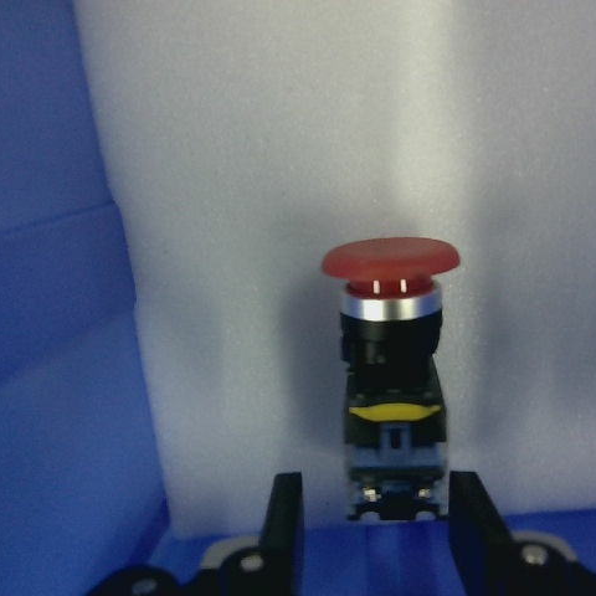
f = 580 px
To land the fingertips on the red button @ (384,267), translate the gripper 0.2cm to the right, 6.6cm up and 0.3cm forward.
